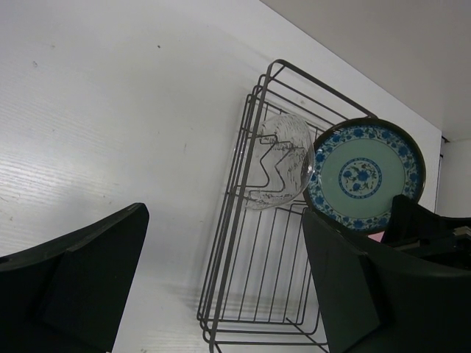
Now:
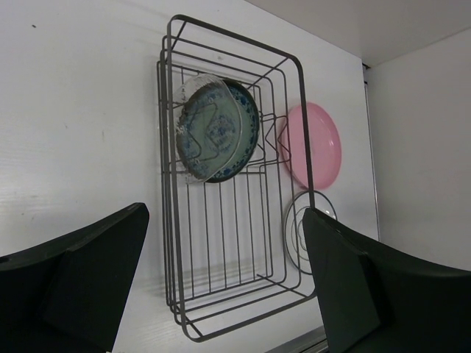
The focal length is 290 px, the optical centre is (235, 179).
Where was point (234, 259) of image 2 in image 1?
[269, 295]
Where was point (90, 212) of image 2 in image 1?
[156, 210]
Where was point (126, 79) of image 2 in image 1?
[218, 103]
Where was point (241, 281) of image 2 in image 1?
[270, 319]
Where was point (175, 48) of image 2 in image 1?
[268, 86]
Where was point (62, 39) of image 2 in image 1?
[176, 60]
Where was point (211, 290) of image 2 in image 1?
[240, 318]
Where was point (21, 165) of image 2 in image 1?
[115, 156]
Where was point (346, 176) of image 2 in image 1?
hidden
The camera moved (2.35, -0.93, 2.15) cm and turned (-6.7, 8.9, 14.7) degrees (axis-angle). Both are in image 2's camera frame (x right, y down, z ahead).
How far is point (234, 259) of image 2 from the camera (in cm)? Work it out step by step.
In image 1: (269, 295)
Lens distortion: small
With the camera's turn undone = (269, 295) rotated by (6.7, -8.9, -14.7) degrees = (247, 250)
Disparity in x = 247 - 234 = 13 px
Pixels from centre = 247 - 235 = 12 px
Depth = (focal length * move right - pixels from centre * move ahead) / disparity = (290 * 2.35 - 12 * 2.15) / 13 = (681.5 - 25.8) / 13 = 655.7 / 13 = 50.4 cm
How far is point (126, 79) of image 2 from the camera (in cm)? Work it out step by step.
In image 1: (218, 103)
Lens distortion: small
With the camera's turn undone = (218, 103) rotated by (6.7, -8.9, -14.7) degrees = (146, 76)
Disparity in x = 146 - 126 = 20 px
Pixels from centre = 146 - 235 = -89 px
Depth = (focal length * move right - pixels from centre * move ahead) / disparity = (290 * 2.35 - (-89) * 2.15) / 20 = (681.5 - (-191.35)) / 20 = 872.85 / 20 = 43.6 cm
